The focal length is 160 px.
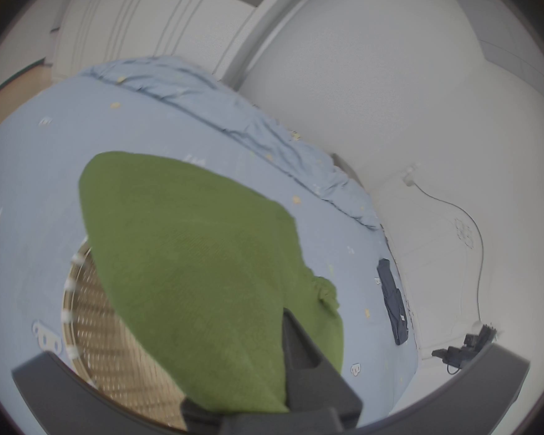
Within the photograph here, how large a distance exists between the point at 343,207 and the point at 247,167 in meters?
0.517

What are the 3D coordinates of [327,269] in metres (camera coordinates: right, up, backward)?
(0.160, -0.147, -0.434)

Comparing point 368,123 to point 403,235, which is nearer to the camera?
point 403,235

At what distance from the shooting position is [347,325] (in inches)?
14.16

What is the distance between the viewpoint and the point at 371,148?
1539 mm

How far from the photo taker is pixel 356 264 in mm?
568

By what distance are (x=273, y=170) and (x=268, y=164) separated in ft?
0.088

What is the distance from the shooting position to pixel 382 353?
38.8 cm

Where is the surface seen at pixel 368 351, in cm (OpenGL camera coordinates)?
(29.9, -40.5, -35.3)

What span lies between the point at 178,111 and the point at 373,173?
1772 millimetres

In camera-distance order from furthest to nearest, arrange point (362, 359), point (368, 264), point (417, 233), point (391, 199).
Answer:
point (391, 199)
point (417, 233)
point (368, 264)
point (362, 359)

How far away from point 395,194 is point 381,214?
0.730ft

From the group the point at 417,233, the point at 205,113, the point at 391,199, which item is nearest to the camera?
the point at 205,113

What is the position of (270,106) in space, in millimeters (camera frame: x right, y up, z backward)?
(-6, 995, -1288)

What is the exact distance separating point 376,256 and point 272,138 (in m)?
0.784

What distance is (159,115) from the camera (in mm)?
348

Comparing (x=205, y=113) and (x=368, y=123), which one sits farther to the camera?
(x=368, y=123)

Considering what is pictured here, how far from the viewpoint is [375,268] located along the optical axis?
0.683 metres

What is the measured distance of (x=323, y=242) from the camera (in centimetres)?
49.3

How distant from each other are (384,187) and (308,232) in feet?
4.280

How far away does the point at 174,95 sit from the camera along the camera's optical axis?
1.286 ft

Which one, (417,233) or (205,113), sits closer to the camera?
(205,113)

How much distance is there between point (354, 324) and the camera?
0.377m
